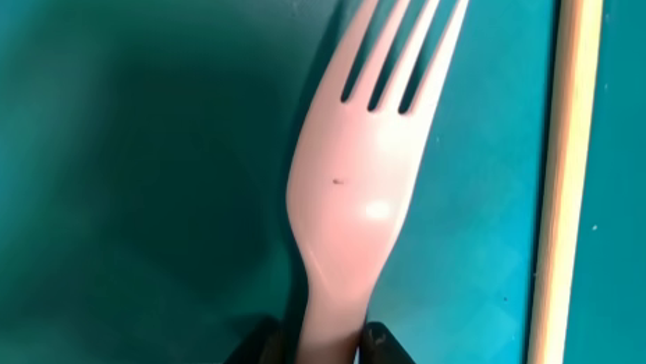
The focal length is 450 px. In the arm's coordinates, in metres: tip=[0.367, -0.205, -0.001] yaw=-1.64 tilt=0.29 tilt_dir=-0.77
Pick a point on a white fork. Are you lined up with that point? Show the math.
White fork: pixel (359, 144)
Spot straight below the gripper: (317, 340)
Error right in the picture ≈ 0.006 m
Error up in the picture ≈ 0.042 m
Picture right, in the arm's axes = (cos(yaw), sin(yaw)) = (cos(-1.64), sin(-1.64)) = (-0.069, -0.998)
Picture up, in the arm's axes = (-sin(yaw), cos(yaw)) = (0.998, -0.069)
Move = error right × picture right + error up × picture up = 0.006 × (-0.069, -0.998) + 0.042 × (0.998, -0.069) = (0.042, -0.009) m
Target = tip + move = (0.367, -0.205) + (0.042, -0.009) = (0.409, -0.214) m
Length of the move = √(0.042² + (-0.009)²) = 0.043 m
Lined up (within 0.02 m)? 0.043 ≥ 0.02, so no
